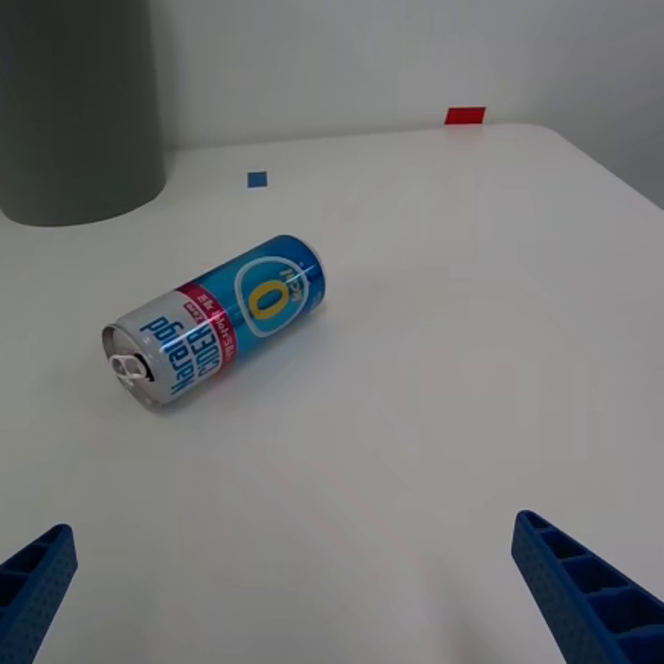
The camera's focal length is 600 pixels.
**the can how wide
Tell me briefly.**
The real-world width of the can is close to 5.1 cm.

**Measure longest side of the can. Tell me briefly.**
Measured end to end, the can is approximately 13.6 cm.

